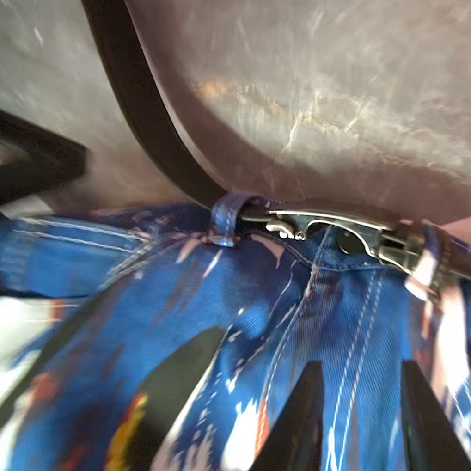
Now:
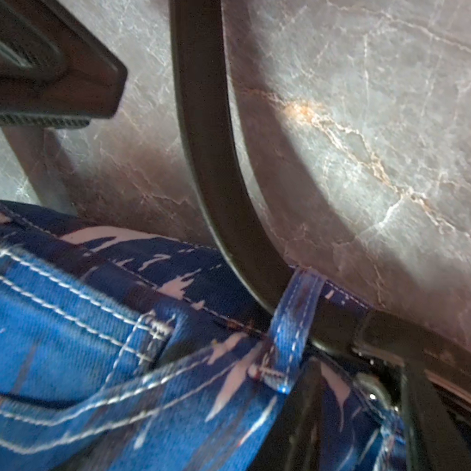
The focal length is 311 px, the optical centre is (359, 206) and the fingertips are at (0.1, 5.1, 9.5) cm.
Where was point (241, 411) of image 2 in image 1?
[199, 257]
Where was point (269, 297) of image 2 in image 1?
[210, 202]
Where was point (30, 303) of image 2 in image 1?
[65, 242]
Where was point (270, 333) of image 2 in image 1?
[212, 219]
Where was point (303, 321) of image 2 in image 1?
[233, 207]
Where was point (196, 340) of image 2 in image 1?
[166, 233]
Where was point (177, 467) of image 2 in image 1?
[167, 290]
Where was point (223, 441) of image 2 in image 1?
[192, 275]
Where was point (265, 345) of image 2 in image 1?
[210, 226]
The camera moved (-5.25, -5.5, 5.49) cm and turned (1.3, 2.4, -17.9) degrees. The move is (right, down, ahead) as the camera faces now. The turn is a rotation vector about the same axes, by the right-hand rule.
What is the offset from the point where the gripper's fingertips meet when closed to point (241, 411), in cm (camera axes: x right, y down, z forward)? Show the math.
In image 1: (199, 257)
Lens distortion: small
Without the rotation = (199, 257) rotated by (-1.3, -2.4, 17.9) degrees = (173, 210)
Shift in y = 210 − 411 = -201 px
Pixels from centre = 210 − 206 = 4 px
Depth = (focal length × move down − pixels from centre × move ahead) ÷ shift = (311 × (-5.5) − 4 × 5.49) ÷ (-201) = (-1710.5 − 21.96) ÷ (-201) = -1732.46 ÷ (-201) = 8.6 cm
Right of the camera ≈ -3.3 cm
Down from the camera ≈ 5.3 cm
Offset = (right, down, depth) − fingertips = (-3.3, 5.3, 8.6) − (0.1, 5.1, 9.5) = (-3.4, 0.2, -0.9) cm
Between the fingers? maybe
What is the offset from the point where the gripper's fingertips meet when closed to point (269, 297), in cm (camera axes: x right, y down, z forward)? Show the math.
In image 1: (210, 202)
Lens distortion: small
Without the rotation = (210, 202) rotated by (-1.3, -2.4, 17.9) degrees = (202, 160)
Shift in y = 160 − 297 = -137 px
Pixels from centre = 160 − 206 = -46 px
Depth = (focal length × move down − pixels from centre × move ahead) ÷ shift = (311 × (-5.5) − (-46) × 5.49) ÷ (-137) = (-1710.5 − (-252.54)) ÷ (-137) = -1457.96 ÷ (-137) = 10.6 cm
Right of the camera ≈ -3.1 cm
Down from the camera ≈ 2.9 cm
Offset = (right, down, depth) − fingertips = (-3.1, 2.9, 10.6) − (0.1, 5.1, 9.5) = (-3.2, -2.2, 1.1) cm
Between the fingers? no
